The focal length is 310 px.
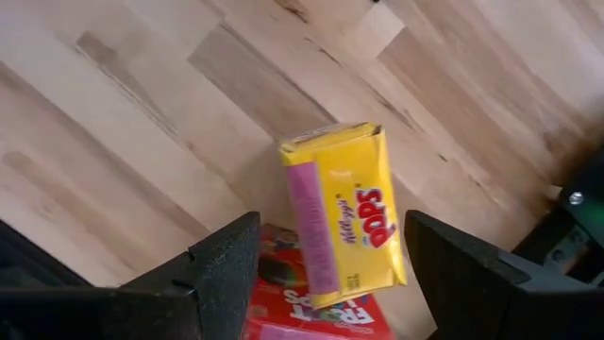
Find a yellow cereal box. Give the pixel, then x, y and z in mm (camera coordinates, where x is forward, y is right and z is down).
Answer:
(344, 227), at (116, 14, 22)

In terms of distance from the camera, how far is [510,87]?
9.48 inches

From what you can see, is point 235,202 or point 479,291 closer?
point 479,291

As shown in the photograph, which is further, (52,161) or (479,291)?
(52,161)

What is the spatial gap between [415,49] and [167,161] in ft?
0.679

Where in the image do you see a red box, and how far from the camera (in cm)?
[311, 316], 13.8 cm

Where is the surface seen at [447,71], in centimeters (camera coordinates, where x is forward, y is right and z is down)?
(23.6, 10.9, -7.7)

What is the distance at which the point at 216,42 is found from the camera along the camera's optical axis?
22.1 centimetres

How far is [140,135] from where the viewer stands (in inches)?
8.87

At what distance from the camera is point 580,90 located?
24.5 cm

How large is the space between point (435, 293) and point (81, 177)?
250 mm

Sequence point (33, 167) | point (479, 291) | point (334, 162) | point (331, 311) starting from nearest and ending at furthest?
1. point (479, 291)
2. point (334, 162)
3. point (331, 311)
4. point (33, 167)

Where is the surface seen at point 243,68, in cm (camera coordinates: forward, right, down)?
(22.5, -4.7, -7.5)

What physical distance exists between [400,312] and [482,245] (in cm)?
21.4

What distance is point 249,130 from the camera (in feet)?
0.757

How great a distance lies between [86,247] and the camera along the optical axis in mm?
233

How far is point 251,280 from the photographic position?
0.092 metres

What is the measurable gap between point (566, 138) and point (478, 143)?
0.076 metres

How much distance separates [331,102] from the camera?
0.233 meters
